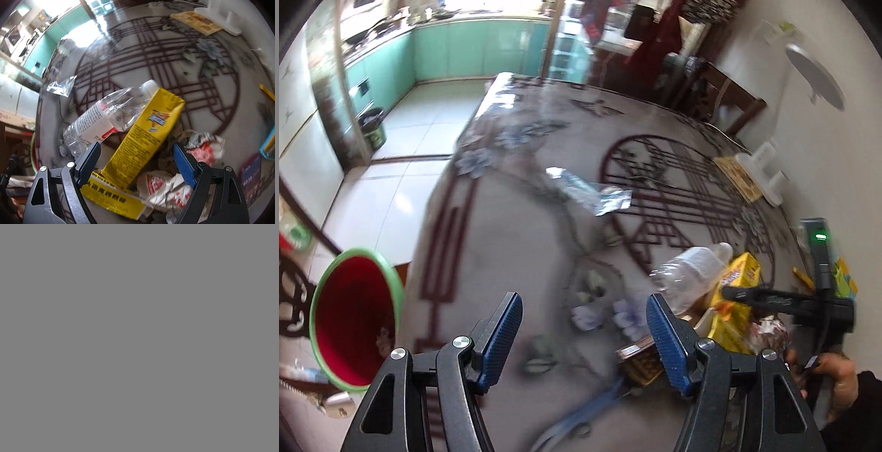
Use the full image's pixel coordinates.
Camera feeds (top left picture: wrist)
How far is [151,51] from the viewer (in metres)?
0.212

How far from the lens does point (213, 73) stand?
0.547 feet

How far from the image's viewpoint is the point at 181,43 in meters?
0.201

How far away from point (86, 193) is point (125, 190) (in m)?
0.055

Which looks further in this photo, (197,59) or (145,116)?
(197,59)

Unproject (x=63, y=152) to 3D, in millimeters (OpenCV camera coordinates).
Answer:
(-179, 98, 202)

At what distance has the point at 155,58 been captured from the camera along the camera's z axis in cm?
20.5

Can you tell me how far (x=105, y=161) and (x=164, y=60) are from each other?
0.764 feet

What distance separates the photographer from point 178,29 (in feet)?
0.707

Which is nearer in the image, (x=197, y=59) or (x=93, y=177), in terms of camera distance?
(x=93, y=177)

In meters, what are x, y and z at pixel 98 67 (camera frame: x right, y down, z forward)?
(-0.094, -0.114, 0.236)

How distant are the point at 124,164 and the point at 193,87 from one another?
0.561 feet

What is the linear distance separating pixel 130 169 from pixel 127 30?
1.156 ft

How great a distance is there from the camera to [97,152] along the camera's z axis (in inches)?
3.99

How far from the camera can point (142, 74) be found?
20.1 cm

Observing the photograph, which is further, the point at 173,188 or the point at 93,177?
the point at 93,177

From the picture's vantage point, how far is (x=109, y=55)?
23.9 centimetres
